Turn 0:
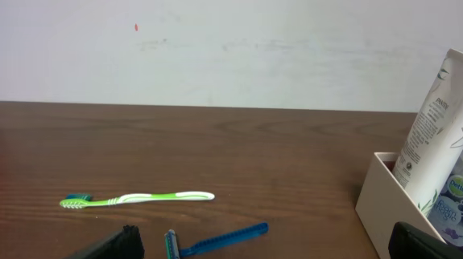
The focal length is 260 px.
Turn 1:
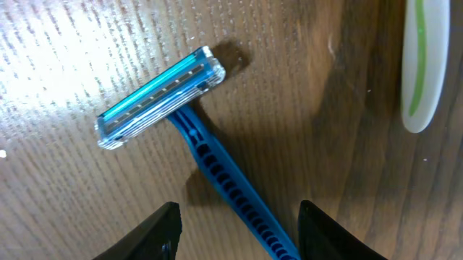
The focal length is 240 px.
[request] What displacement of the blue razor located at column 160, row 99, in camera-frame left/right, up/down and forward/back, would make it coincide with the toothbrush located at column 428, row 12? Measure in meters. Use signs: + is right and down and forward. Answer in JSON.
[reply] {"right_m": 0.081, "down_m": -0.027, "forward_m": 0.001}
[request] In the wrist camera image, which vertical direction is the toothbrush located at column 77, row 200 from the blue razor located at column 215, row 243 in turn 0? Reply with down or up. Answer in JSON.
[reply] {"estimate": "up"}
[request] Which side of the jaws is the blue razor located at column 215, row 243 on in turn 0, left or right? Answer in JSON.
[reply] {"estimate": "left"}
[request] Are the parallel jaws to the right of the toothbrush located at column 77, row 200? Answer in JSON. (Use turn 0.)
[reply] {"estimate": true}
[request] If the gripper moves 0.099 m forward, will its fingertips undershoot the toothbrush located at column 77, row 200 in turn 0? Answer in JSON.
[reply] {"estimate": true}
